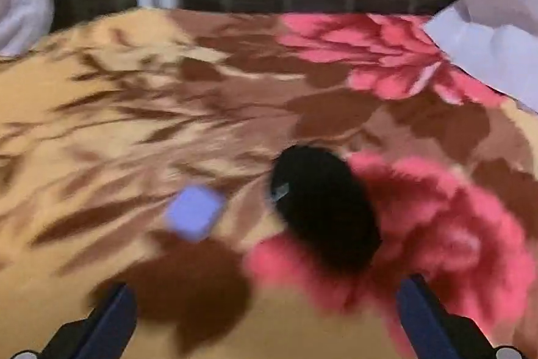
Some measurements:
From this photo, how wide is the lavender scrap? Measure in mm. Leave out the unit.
34
